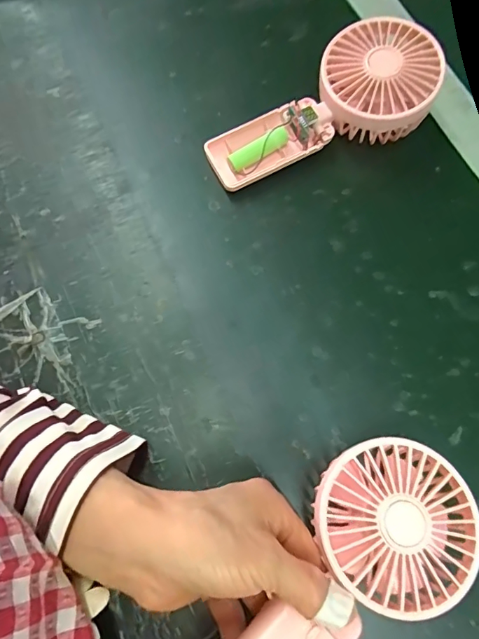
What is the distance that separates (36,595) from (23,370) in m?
0.15

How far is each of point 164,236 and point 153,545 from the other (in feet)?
0.69

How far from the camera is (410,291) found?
0.33m

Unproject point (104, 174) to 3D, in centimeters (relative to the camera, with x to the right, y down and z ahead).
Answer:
(-10.5, -11.3, 35.2)

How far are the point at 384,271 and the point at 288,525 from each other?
189mm

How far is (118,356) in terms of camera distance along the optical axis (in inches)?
12.25

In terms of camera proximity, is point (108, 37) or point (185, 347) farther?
point (108, 37)

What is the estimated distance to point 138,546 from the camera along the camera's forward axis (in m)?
0.20

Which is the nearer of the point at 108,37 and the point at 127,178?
the point at 127,178

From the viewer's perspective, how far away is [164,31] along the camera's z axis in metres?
0.39

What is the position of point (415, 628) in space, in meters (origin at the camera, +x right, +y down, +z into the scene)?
(0.105, 0.185, 0.270)

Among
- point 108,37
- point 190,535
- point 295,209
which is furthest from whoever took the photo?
point 108,37

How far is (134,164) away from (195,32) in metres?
0.14

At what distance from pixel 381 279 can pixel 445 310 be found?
5.0 cm

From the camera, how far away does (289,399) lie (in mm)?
304

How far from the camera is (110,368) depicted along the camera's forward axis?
0.31m

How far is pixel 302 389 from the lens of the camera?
1.006 ft

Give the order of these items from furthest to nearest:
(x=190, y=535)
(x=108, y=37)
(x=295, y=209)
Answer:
1. (x=108, y=37)
2. (x=295, y=209)
3. (x=190, y=535)

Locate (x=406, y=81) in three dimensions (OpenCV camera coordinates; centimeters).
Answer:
(12.3, -17.5, 33.3)

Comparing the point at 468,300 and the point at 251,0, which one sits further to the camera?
the point at 251,0

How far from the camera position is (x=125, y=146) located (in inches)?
14.13

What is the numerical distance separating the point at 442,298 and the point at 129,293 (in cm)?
22.6

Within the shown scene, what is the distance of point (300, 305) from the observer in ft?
1.07
